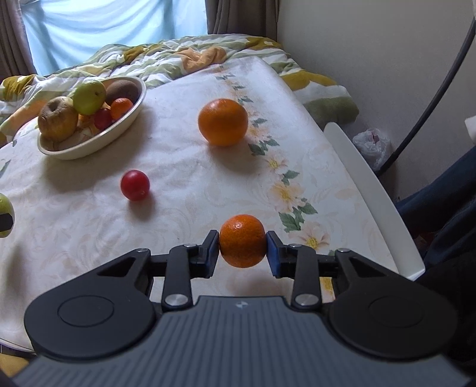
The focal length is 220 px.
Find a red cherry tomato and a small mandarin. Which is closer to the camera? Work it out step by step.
Red cherry tomato: at (134, 185), depth ≈ 19.4 cm
Small mandarin: at (242, 240), depth ≈ 12.0 cm
Compare the depths: 12.0 < 19.4
Closer to the camera: small mandarin
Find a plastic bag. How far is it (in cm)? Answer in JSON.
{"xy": [370, 143], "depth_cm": 64.5}
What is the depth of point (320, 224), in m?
0.190
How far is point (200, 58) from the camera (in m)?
0.783
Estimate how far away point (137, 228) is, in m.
0.188
